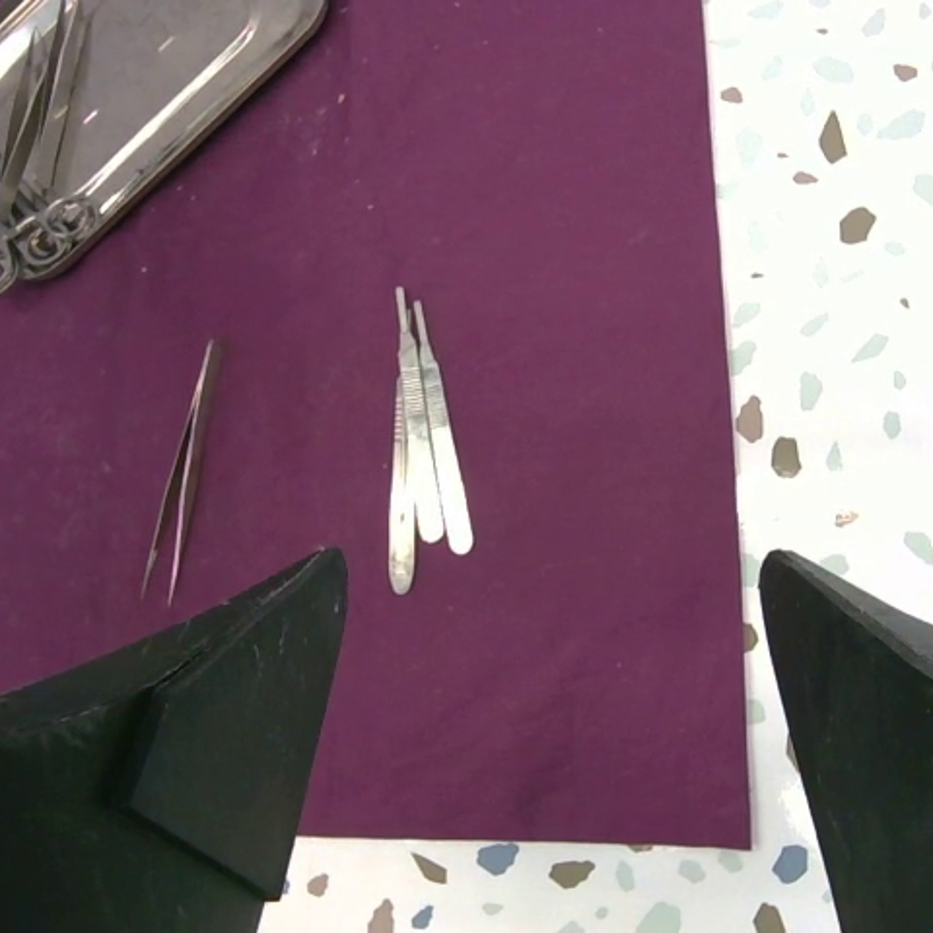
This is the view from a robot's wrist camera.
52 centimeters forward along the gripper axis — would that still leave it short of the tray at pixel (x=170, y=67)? no
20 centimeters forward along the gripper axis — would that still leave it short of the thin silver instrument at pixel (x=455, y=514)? no
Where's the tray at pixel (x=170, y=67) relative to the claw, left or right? left
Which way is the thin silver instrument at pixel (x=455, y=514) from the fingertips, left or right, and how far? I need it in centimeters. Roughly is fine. left by 5 centimeters
